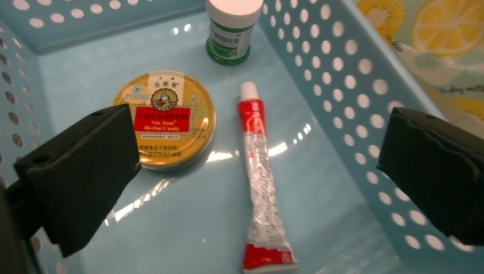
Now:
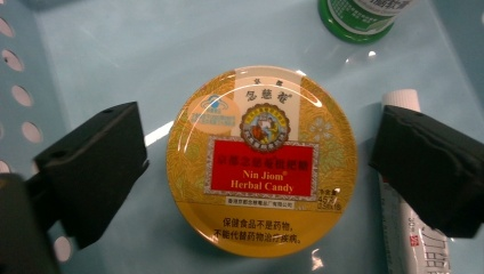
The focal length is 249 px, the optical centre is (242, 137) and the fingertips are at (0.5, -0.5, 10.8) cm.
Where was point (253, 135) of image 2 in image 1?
[157, 103]
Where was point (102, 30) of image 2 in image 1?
[78, 64]
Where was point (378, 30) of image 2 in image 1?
[236, 56]
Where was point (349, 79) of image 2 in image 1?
[225, 83]
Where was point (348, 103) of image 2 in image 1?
[225, 96]
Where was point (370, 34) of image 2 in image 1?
[233, 59]
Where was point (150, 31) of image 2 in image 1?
[107, 63]
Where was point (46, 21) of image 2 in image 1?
[43, 59]
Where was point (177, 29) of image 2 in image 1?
[124, 61]
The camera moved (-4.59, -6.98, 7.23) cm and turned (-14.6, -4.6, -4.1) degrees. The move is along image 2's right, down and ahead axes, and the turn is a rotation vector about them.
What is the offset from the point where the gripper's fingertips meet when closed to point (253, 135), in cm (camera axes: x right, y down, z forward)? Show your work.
In image 1: (157, 103)
Lens distortion: small
Corrected for the turn = (157, 103) rotated by (14.6, 4.6, 4.1) degrees = (179, 30)
Disparity in y = 30 - 135 = -105 px
Pixels from centre = 30 - 137 = -107 px
Depth = (focal length * move down - pixels from centre * move ahead) / disparity = (249 * (-6.98) - (-107) * 7.23) / (-105) = (-1738.02 - (-773.61)) / (-105) = -964.41 / (-105) = 9.2 cm
Right of the camera = (x - centre x) * depth / focal length = (253 - 242) * 9.2 / 249 = 0.4 cm
Down from the camera = (y - centre y) * depth / focal length = (135 - 137) * 9.2 / 249 = -0.1 cm
From the fingertips = (right, down, depth) - fingertips = (0.4, -0.1, 9.2) - (0.5, -0.5, 10.8) = (-0.1, 0.4, -1.6) cm
Between the fingers? yes
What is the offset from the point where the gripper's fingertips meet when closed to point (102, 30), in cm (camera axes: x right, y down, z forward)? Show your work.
In image 1: (78, 64)
Lens distortion: small
Corrected for the turn = (78, 64) rotated by (14.6, 4.6, 4.1) degrees = (96, -19)
Disparity in y = -19 - 30 = -49 px
Pixels from centre = -19 - 137 = -156 px
Depth = (focal length * move down - pixels from centre * move ahead) / disparity = (249 * (-6.98) - (-156) * 7.23) / (-49) = (-1738.02 - (-1127.88)) / (-49) = -610.14 / (-49) = 12.5 cm
Right of the camera = (x - centre x) * depth / focal length = (102 - 242) * 12.5 / 249 = -7.0 cm
Down from the camera = (y - centre y) * depth / focal length = (30 - 137) * 12.5 / 249 = -5.4 cm
From the fingertips = (right, down, depth) - fingertips = (-7.0, -5.4, 12.5) - (0.5, -0.5, 10.8) = (-7.5, -4.9, 1.7) cm
Between the fingers? no
